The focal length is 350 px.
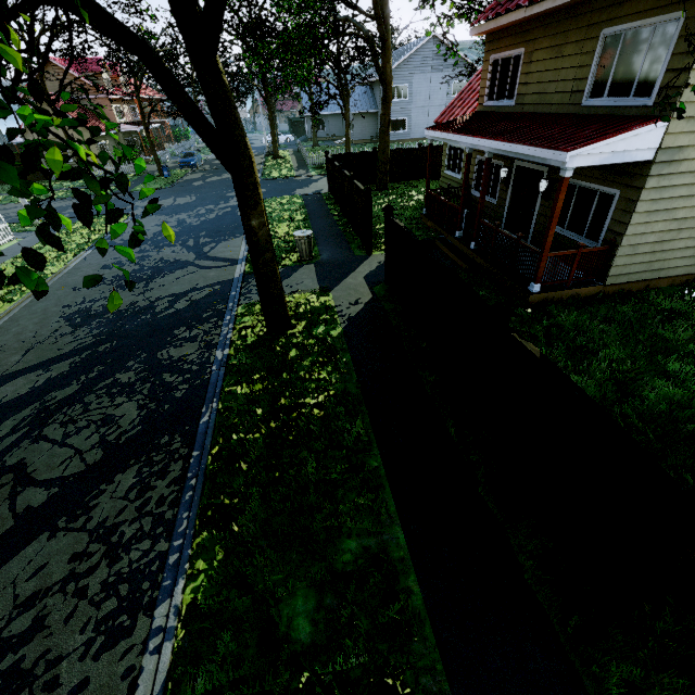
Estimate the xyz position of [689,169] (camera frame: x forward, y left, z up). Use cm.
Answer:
(736, -724, 376)

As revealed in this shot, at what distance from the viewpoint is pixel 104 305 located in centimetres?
1072

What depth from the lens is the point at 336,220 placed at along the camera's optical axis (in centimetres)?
1652

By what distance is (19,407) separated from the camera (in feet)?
23.3

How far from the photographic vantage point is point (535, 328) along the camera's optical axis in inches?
306

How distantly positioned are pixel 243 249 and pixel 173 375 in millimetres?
8145

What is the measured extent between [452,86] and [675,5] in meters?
39.6

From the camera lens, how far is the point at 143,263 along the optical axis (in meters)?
13.6

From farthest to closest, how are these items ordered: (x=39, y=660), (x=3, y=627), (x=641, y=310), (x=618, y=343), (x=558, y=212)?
(x=641, y=310), (x=558, y=212), (x=618, y=343), (x=3, y=627), (x=39, y=660)

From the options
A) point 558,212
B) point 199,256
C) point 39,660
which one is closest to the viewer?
point 39,660

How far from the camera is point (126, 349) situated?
8.66 metres

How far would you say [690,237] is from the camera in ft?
27.4

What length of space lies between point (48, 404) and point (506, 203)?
1415cm

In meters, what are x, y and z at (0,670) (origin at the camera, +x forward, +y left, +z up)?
(3.71, 3.70, -3.44)

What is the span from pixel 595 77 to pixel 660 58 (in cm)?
161

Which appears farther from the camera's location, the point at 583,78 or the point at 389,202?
the point at 389,202

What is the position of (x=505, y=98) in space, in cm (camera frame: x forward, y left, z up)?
(1147, -521, 823)

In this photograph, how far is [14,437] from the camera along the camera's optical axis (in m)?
6.44

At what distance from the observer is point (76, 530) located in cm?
492

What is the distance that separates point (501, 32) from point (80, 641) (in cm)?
1720

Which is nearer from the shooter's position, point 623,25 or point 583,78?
point 623,25

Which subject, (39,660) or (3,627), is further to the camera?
(3,627)

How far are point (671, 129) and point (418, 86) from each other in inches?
1549
